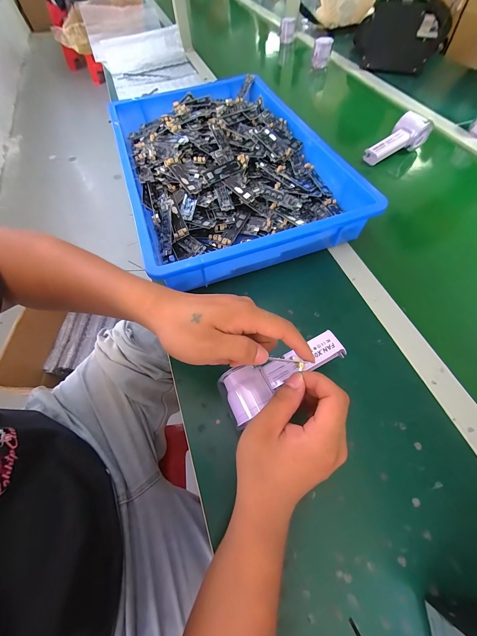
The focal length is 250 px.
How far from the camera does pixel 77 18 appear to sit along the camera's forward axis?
931 mm

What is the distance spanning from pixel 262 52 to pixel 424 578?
2.515 meters

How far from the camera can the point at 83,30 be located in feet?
3.119

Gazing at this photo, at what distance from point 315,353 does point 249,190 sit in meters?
0.322

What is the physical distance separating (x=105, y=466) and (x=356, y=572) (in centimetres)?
33.7

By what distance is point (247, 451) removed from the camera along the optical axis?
0.215m

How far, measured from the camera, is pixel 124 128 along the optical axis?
626 mm

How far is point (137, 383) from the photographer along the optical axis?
435mm

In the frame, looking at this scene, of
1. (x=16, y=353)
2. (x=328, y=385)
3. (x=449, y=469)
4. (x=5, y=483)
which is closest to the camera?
(x=328, y=385)

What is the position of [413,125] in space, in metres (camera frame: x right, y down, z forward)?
(0.388, -0.428, 0.545)

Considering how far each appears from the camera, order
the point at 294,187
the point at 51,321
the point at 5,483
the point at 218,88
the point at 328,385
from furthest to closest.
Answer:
the point at 51,321 > the point at 218,88 > the point at 294,187 > the point at 5,483 > the point at 328,385

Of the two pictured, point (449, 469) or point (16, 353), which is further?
point (16, 353)

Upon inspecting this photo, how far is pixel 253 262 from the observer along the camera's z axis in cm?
37.5

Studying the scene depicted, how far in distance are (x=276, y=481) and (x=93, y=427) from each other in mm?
339

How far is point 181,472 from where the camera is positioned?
0.563 metres

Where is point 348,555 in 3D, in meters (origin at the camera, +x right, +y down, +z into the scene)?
(0.106, 0.227, 0.235)

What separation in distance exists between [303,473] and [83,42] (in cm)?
158.7

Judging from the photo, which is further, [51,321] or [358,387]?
[51,321]

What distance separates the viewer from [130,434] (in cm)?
41.0

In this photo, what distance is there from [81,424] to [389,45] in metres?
1.252

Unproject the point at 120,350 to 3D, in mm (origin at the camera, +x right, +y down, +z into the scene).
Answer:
(-218, 61, 455)

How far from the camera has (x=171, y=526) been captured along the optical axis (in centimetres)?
37.8

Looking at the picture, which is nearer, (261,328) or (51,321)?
(261,328)
